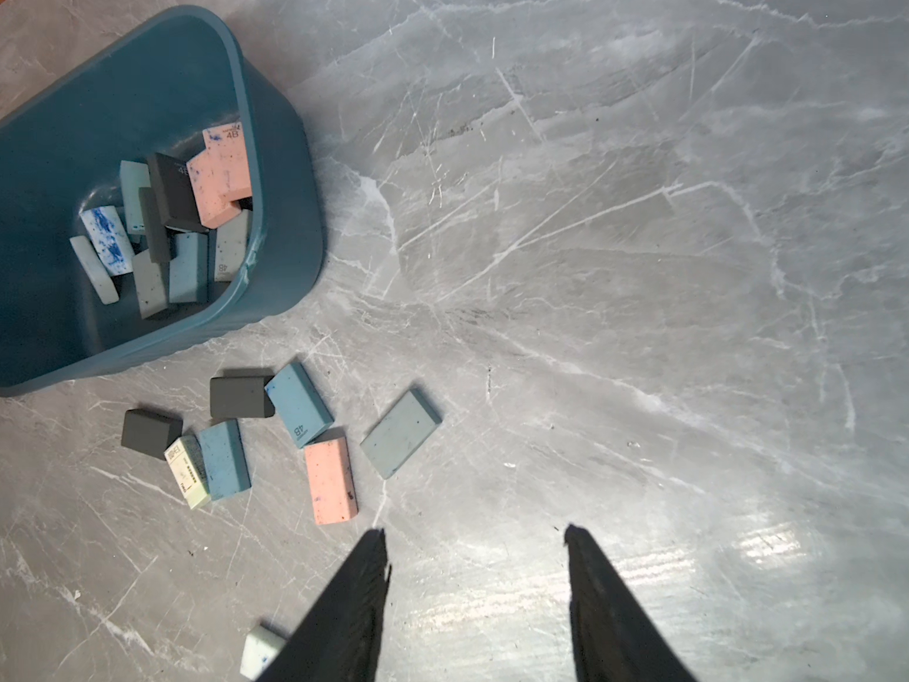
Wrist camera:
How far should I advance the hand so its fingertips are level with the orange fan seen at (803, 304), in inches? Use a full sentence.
I can't tell, because I don't see any orange fan.
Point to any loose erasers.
(298, 411)
